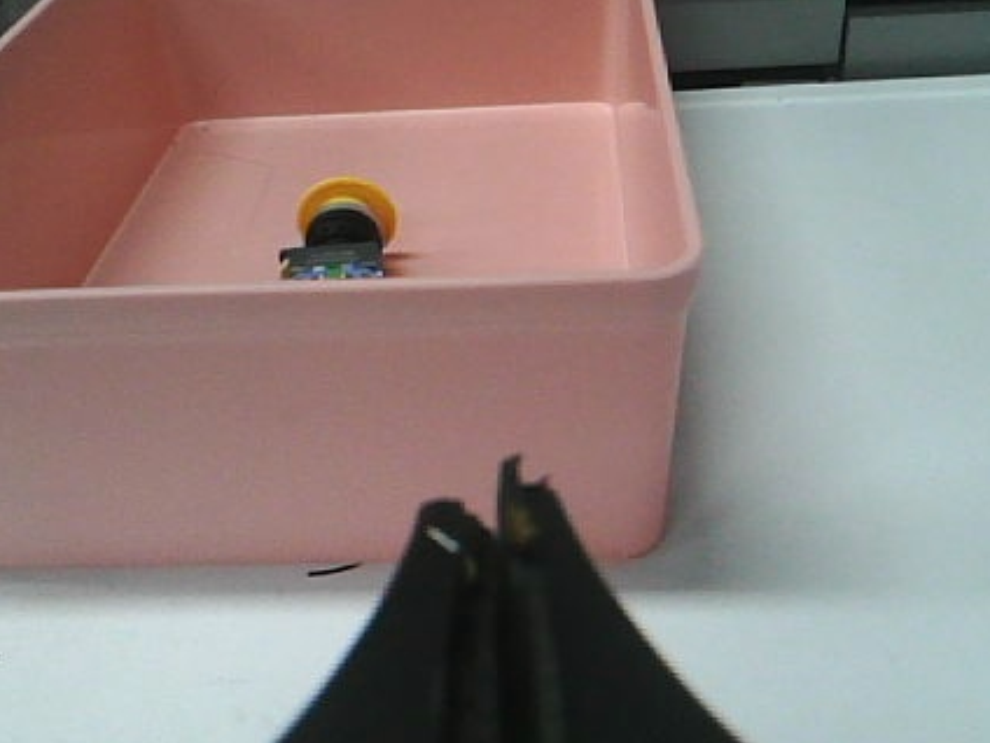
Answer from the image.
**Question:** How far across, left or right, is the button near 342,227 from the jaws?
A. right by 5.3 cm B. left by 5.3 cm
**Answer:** B

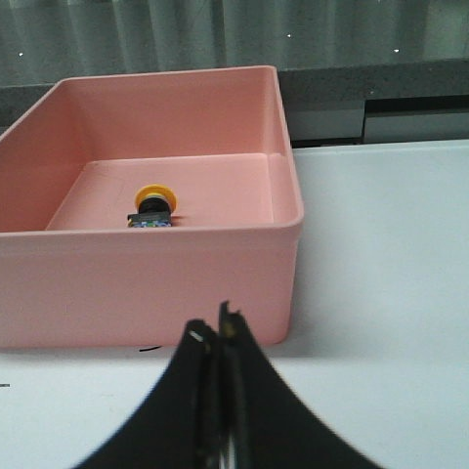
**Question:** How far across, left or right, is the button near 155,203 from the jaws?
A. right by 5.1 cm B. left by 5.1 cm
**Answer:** B

